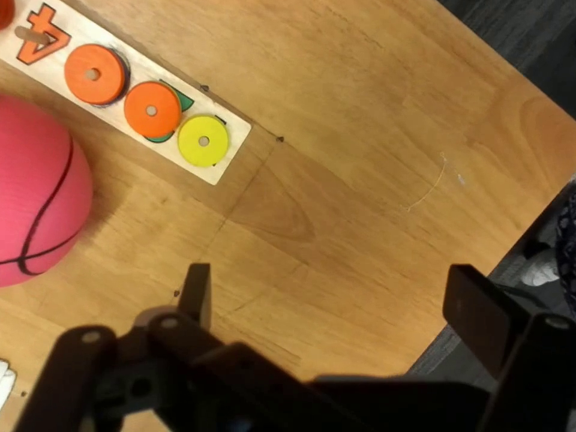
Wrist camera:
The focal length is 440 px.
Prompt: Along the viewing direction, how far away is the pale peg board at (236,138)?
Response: Around 0.323 metres

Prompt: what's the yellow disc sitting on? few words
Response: the pale wooden peg board

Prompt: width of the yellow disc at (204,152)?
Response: Around 0.037 metres

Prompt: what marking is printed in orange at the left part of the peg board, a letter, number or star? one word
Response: Number

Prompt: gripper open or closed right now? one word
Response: Open

